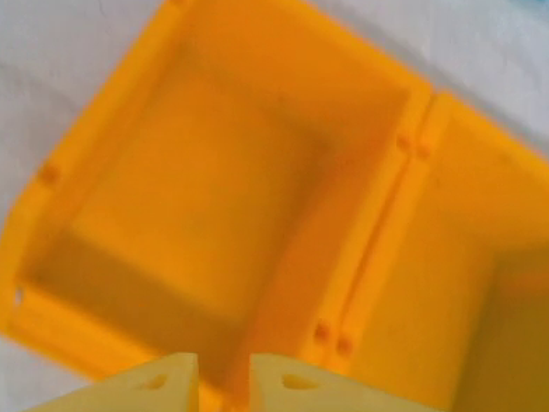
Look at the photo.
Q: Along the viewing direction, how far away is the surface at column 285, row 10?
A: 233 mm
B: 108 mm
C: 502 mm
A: A: 233 mm
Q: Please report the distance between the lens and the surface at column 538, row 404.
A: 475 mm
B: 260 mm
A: B: 260 mm
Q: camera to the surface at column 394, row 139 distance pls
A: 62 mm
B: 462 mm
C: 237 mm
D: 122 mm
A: C: 237 mm
